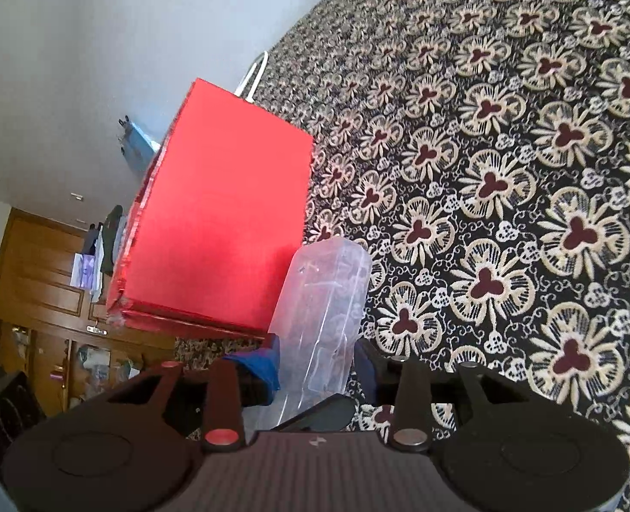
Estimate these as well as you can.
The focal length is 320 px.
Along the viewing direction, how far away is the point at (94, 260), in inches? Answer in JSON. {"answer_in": 45.5}
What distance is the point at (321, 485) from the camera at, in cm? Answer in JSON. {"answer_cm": 4.4}
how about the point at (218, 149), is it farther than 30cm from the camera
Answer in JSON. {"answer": false}
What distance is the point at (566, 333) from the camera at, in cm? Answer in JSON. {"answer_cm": 9.3}
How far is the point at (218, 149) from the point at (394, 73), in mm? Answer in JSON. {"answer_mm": 152}
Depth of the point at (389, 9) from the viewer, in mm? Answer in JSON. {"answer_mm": 259}
